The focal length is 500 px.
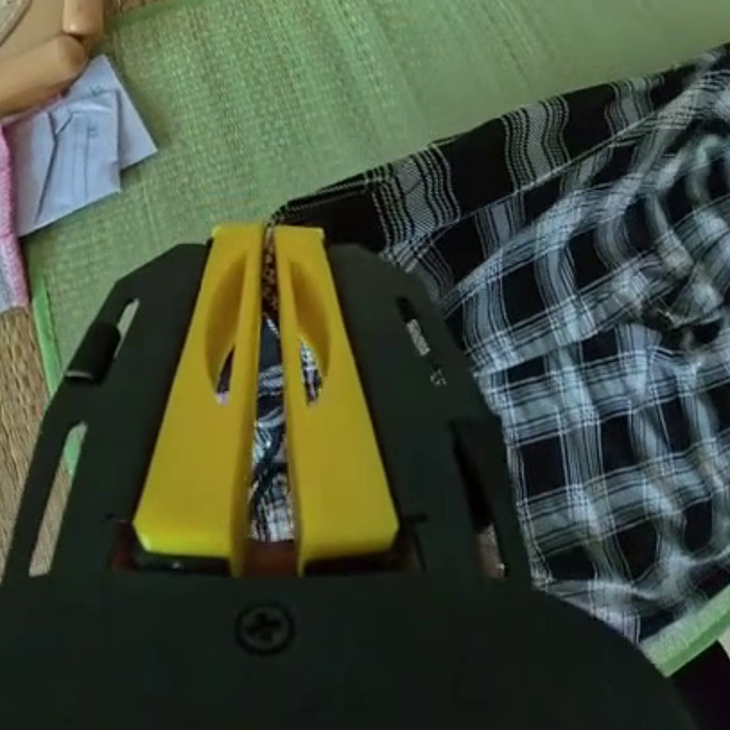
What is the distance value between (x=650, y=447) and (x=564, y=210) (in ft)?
0.610

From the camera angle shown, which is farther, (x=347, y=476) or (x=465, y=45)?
(x=465, y=45)

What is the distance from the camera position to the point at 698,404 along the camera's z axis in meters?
0.368

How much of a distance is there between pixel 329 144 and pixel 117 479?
12.10 inches

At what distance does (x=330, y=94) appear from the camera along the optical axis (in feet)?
1.067

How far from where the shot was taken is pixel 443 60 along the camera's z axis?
346 millimetres

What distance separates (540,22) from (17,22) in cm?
44.4

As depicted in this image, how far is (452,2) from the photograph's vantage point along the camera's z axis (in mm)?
351

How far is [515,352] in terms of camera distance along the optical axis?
335 mm

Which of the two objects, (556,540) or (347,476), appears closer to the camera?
(347,476)

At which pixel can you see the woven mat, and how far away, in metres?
(330, 34), 0.327 metres

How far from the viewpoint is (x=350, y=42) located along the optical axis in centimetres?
33.0

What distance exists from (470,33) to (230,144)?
225mm

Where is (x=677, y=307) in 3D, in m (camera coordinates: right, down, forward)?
(0.249, -0.033, 0.365)

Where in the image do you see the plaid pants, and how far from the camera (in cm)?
[655, 343], 35.5 cm

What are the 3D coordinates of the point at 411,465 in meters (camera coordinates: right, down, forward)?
(0.007, 0.015, 0.078)

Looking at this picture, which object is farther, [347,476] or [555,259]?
[555,259]

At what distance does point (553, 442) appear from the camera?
33.7 centimetres

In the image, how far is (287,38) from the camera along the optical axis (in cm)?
32.0
